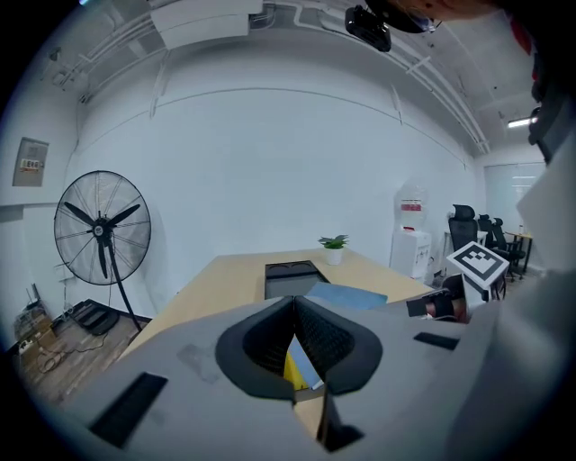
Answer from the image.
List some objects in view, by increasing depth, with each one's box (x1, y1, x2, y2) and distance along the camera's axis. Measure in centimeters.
1. black tray: [265, 260, 329, 299], 46.9 cm
2. potted green plant: [318, 235, 348, 266], 69.2 cm

